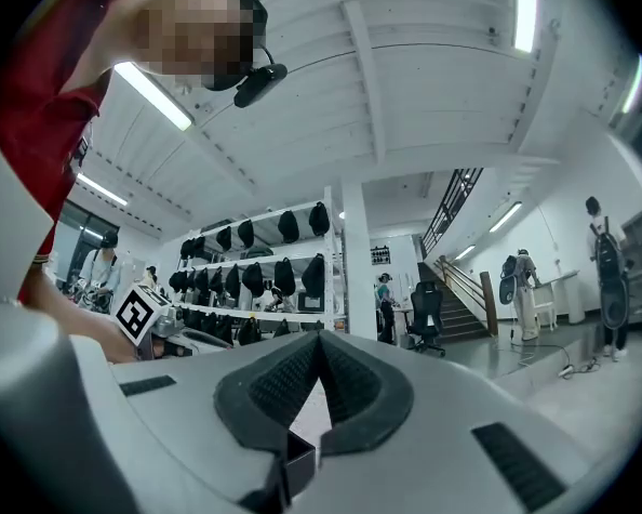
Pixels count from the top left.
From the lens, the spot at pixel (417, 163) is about 169 centimeters away.
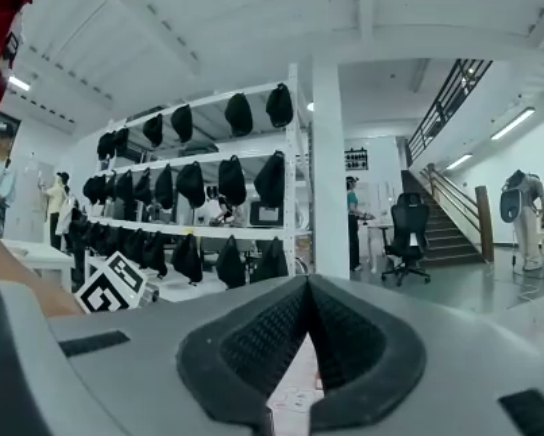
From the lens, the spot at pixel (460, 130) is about 283 centimeters away.
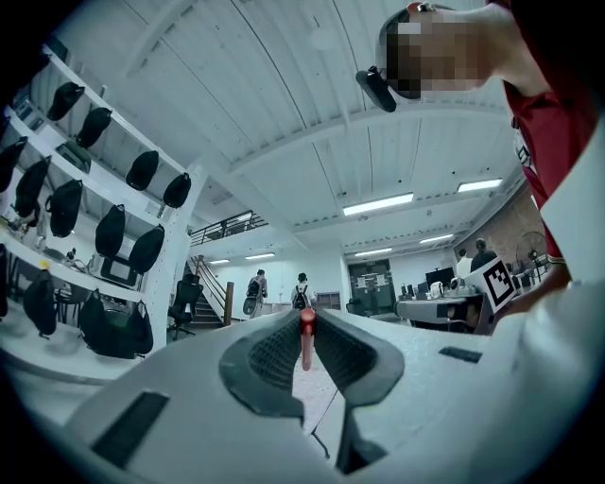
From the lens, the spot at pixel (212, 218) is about 613 centimeters away.
